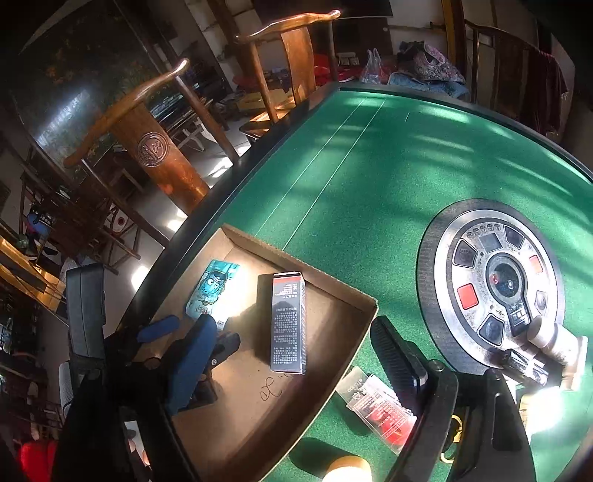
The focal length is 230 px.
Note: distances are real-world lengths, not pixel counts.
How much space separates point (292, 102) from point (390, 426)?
1.41 meters

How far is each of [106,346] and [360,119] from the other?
0.49m

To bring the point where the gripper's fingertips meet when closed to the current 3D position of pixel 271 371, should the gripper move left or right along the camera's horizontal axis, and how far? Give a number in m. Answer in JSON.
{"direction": "left", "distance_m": 0.023}

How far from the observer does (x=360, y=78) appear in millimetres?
1310

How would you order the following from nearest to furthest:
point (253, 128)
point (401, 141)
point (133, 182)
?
point (401, 141), point (253, 128), point (133, 182)

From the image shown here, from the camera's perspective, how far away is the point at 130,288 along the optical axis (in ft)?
4.93

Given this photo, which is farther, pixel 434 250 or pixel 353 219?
pixel 353 219

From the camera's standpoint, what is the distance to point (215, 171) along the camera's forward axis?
182.6cm

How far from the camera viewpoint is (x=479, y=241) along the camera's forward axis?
198 millimetres

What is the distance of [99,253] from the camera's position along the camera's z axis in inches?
65.10

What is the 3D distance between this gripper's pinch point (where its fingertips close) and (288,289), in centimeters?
8.1

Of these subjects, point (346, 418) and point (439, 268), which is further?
point (439, 268)

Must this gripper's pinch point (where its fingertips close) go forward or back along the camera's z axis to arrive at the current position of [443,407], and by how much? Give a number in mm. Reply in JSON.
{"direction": "back", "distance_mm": 81}

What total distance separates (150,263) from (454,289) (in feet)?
6.16

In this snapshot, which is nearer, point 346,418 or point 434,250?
point 346,418

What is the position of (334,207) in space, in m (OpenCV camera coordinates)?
(0.053, -0.061, 0.283)

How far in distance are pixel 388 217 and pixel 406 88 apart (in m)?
0.44

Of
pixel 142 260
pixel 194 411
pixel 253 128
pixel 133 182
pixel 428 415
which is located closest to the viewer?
pixel 428 415

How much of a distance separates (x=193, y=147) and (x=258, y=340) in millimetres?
2472

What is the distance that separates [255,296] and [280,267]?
43 millimetres

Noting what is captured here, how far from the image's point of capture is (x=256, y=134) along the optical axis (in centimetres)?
101.1

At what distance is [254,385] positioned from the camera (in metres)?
0.20

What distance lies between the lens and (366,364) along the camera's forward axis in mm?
185

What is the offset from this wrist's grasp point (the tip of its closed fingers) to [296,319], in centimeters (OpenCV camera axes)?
(0.2, 1.9, 6.4)

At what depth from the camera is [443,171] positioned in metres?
0.26

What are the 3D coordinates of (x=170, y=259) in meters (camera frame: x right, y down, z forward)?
(-0.194, 0.006, 0.322)

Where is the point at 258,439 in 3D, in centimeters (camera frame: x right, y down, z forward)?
(-3.4, 18.0, 16.7)
